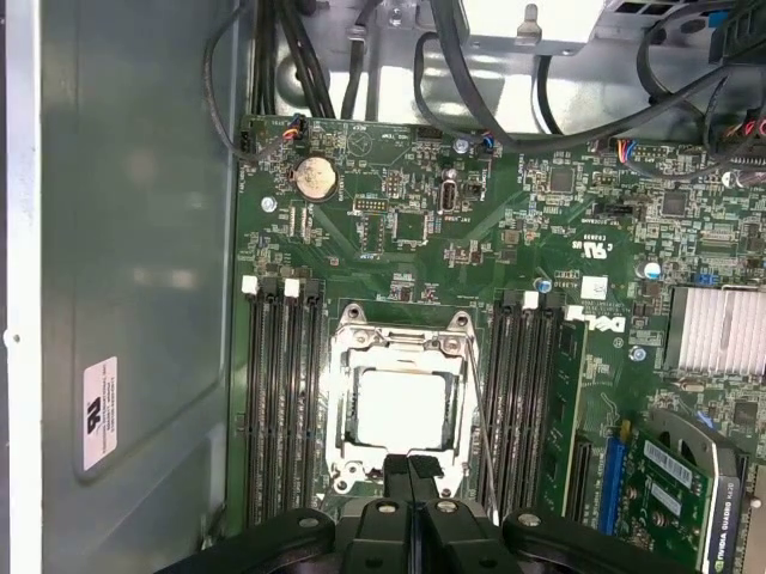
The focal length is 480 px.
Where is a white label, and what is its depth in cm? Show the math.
Position in the image: (102, 413)
Edge pixels: (100, 361), (100, 460)
Apparent size = 460 − 361 = 99 px
Real size ≈ 3.1 cm
Distance = focal length × real size ÷ apparent size = 480 × 3.1 ÷ 99 = 15.0 cm
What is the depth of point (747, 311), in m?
0.241
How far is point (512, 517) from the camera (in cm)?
10.9
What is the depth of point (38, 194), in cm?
9.6
